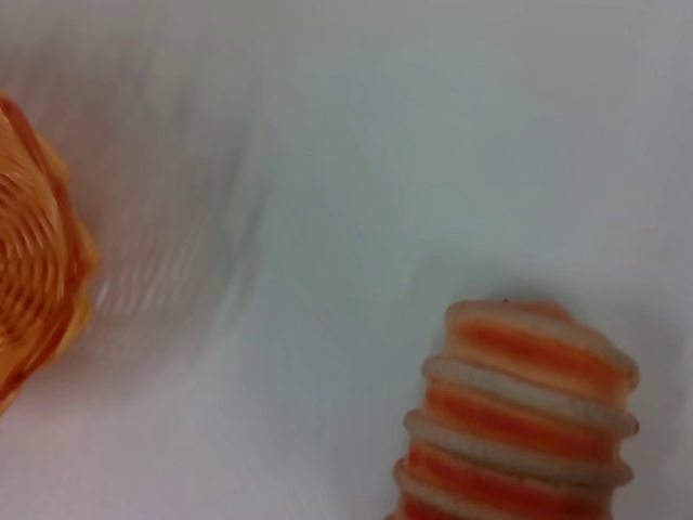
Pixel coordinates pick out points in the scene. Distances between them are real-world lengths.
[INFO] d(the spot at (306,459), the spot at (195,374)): 1.9 inches
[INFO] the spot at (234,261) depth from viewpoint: 9.0 inches
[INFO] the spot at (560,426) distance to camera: 6.5 inches
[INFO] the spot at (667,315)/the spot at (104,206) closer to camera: the spot at (667,315)
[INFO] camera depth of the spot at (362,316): 8.6 inches
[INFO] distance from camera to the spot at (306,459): 8.5 inches
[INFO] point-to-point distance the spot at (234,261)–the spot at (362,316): 1.9 inches
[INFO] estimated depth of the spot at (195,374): 8.9 inches
